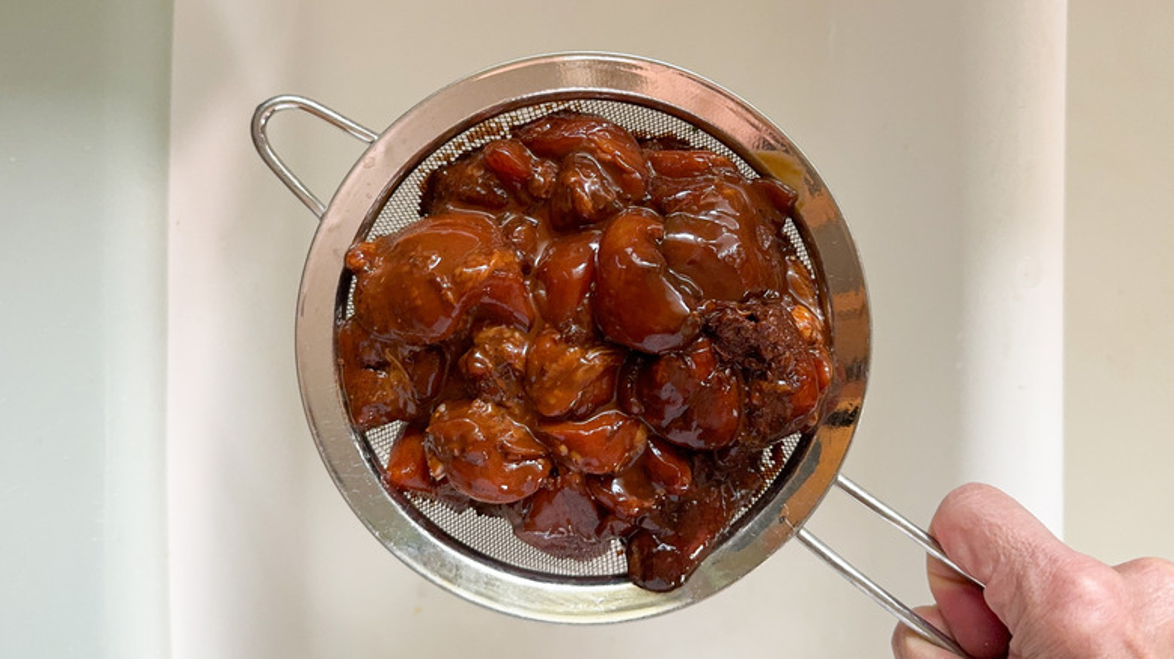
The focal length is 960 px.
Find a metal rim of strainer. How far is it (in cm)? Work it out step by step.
Location: (562, 89)
Endpoints: (521, 62), (638, 617)
Span in the image = √((638 - 521)² + (617 - 62)²) = 567 px
Physical span ≈ 14.7 cm
Depth = focal length · physical span / span in the image = 960 · 14.7 / 567 = 24.9 cm
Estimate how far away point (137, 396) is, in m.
0.31
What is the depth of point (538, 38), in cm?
33.5
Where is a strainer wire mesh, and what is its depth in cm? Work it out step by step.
Location: (408, 212)
Endpoints: (517, 569), (566, 104)
Span in the image = √((566 - 517)² + (569 - 104)²) = 468 px
Physical span ≈ 12.9 cm
Depth = focal length · physical span / span in the image = 960 · 12.9 / 468 = 26.5 cm
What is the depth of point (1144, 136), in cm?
31.8
